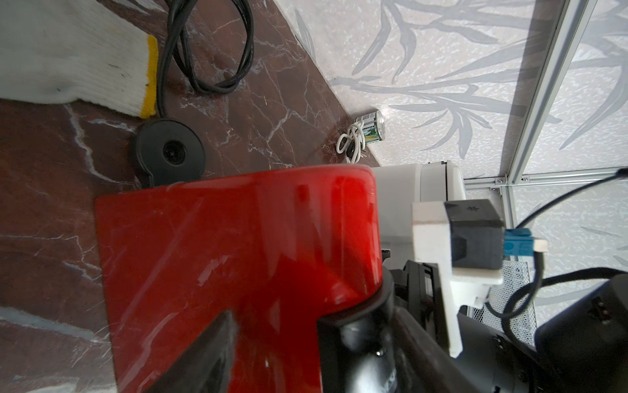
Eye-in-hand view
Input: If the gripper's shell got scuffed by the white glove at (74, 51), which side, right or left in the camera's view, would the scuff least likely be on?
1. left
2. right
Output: 2
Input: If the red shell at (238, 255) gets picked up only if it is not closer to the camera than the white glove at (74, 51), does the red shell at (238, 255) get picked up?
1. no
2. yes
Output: 1
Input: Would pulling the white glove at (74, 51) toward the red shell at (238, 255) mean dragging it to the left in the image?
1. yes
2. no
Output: 2
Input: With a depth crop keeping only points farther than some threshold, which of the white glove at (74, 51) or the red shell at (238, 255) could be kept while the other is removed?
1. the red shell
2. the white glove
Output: 2
